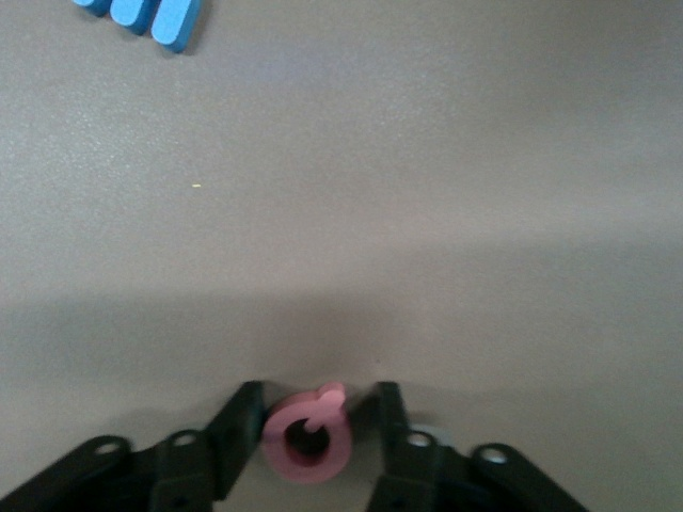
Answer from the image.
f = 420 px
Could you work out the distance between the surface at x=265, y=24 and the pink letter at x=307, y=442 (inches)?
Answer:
5.7 in.
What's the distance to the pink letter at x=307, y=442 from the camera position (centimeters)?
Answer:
15.0 cm.
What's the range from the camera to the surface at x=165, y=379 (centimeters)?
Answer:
15.0 cm.
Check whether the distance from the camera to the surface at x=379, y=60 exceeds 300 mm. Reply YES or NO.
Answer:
NO.
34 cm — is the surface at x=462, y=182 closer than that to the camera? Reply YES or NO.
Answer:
YES.
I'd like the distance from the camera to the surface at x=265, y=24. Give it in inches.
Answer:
5.3 in.
